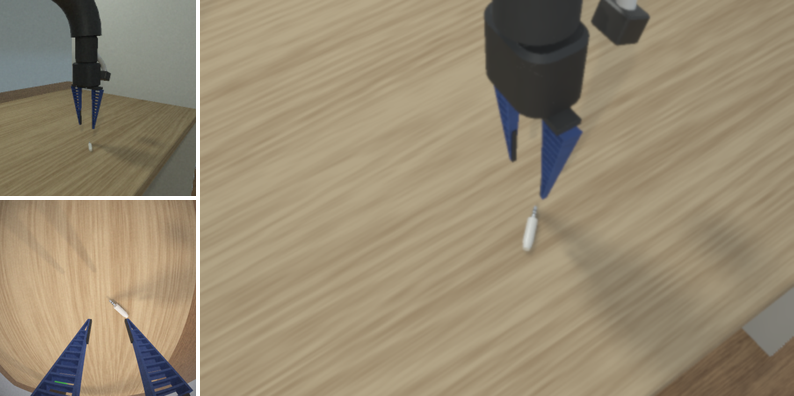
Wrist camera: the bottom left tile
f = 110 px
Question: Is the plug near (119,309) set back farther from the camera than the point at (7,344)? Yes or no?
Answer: no

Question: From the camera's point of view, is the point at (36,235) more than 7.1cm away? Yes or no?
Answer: yes

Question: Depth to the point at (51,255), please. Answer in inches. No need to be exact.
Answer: About 6in from the camera.

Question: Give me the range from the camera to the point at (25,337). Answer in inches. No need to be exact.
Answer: Roughly 9in.

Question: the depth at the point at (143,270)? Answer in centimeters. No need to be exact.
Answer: Depth: 16cm.

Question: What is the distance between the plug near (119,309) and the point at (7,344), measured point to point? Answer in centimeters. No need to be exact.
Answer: Straight line: 36cm.

